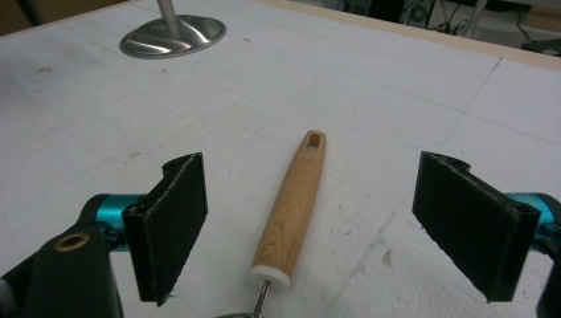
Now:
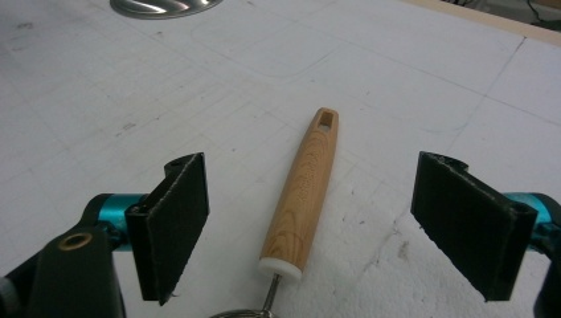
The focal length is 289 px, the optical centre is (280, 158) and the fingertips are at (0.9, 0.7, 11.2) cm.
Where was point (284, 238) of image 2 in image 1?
[273, 247]
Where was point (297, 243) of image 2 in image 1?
[284, 251]
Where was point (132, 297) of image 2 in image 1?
[130, 299]
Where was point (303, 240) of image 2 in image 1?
[291, 249]
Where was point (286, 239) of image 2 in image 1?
[275, 248]
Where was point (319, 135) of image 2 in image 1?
[307, 155]
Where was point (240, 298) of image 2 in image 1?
[234, 306]
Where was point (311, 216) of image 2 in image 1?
[298, 227]
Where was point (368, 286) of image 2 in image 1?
[354, 292]
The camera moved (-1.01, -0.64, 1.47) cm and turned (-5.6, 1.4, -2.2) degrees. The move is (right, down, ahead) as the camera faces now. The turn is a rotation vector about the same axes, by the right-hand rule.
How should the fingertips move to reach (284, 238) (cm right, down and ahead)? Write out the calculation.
In image 1: (273, 247)
Lens distortion: small
Corrected for the turn = (273, 247) rotated by (5.6, -1.4, 2.2) degrees = (263, 217)
Parallax in x = 263 - 284 = -21 px
Pixels from centre = 263 - 280 = -17 px
Depth = (focal length · move right - pixels from centre · move ahead) / parallax = (289 · (-1.01) - (-17) · 1.47) / (-21) = (-291.89 - (-24.99)) / (-21) = -266.9 / (-21) = 12.7 cm
Right of the camera = (x - centre x) · depth / focal length = (284 - 280) · 12.7 / 289 = 0.2 cm
Down from the camera = (y - centre y) · depth / focal length = (238 - 158) · 12.7 / 289 = 3.5 cm
Offset = (right, down, depth) - fingertips = (0.2, 3.5, 12.7) - (0.9, 0.7, 11.2) = (-0.7, 2.8, 1.5) cm
Between the fingers? no
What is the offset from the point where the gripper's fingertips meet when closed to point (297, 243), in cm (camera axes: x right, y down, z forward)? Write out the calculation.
In image 1: (284, 251)
Lens distortion: small
Corrected for the turn = (284, 251) rotated by (5.6, -1.4, 2.2) degrees = (274, 221)
Parallax in x = 274 - 297 = -23 px
Pixels from centre = 274 - 280 = -6 px
Depth = (focal length · move right - pixels from centre · move ahead) / parallax = (289 · (-1.01) - (-6) · 1.47) / (-23) = (-291.89 - (-8.82)) / (-23) = -283.07 / (-23) = 12.3 cm
Right of the camera = (x - centre x) · depth / focal length = (297 - 280) · 12.3 / 289 = 0.7 cm
Down from the camera = (y - centre y) · depth / focal length = (243 - 158) · 12.3 / 289 = 3.6 cm
Offset = (right, down, depth) - fingertips = (0.7, 3.6, 12.3) - (0.9, 0.7, 11.2) = (-0.2, 2.9, 1.1) cm
Between the fingers? no
